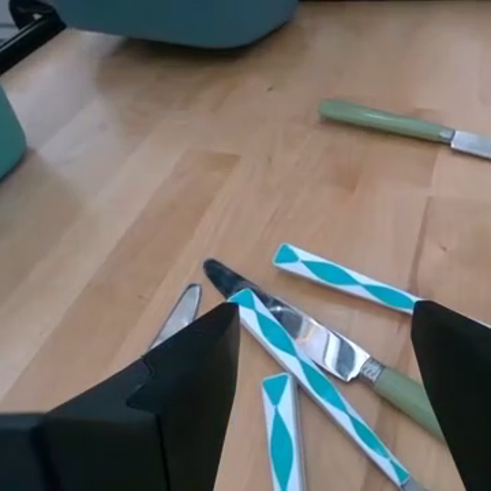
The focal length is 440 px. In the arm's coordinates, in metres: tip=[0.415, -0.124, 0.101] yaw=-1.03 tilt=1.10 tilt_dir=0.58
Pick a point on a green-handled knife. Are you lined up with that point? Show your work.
Green-handled knife: pixel (319, 351)
Spot straight below the gripper: (329, 468)
Offset right in the picture ≈ -0.001 m
Offset up in the picture ≈ 0.054 m
Picture right, in the arm's axes = (cos(yaw), sin(yaw)) = (cos(-1.03), sin(-1.03)) = (0.515, -0.857)
Picture up, in the arm's axes = (-sin(yaw), cos(yaw)) = (0.857, 0.515)
Move = offset right × picture right + offset up × picture up = -0.001 × (0.515, -0.857) + 0.054 × (0.857, 0.515) = (0.046, 0.029) m
New position = tip + move = (0.415, -0.124) + (0.046, 0.029) = (0.461, -0.095) m
Length of the move = √(0.046² + 0.029²) = 0.054 m
Lined up (within 0.02 m)? 0.054 ≥ 0.02, so no
